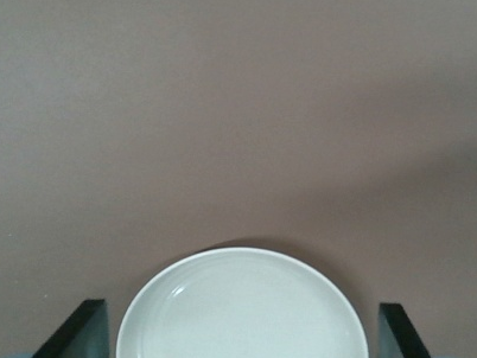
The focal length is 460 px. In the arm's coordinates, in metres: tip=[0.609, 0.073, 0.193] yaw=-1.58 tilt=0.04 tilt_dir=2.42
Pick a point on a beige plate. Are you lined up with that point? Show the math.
Beige plate: pixel (241, 340)
Going straight down, the gripper lands at: (267, 186)
Error right in the picture ~ -0.024 m
Error up in the picture ~ -0.130 m
Picture right, in the arm's axes = (cos(yaw), sin(yaw)) = (cos(-1.58), sin(-1.58)) = (-0.009, -1.000)
Picture up, in the arm's axes = (-sin(yaw), cos(yaw)) = (1.000, -0.009)
Move = error right * picture right + error up * picture up = -0.024 * (-0.009, -1.000) + (-0.130) * (1.000, -0.009) = (-0.130, 0.025) m
Goal = tip + move = (0.609, 0.073) + (-0.130, 0.025) = (0.479, 0.098) m
Distance to move = sqrt((-0.130)**2 + 0.025**2) = 0.132 m
Lined up (within 0.02 m)? 0.132 >= 0.02, so no
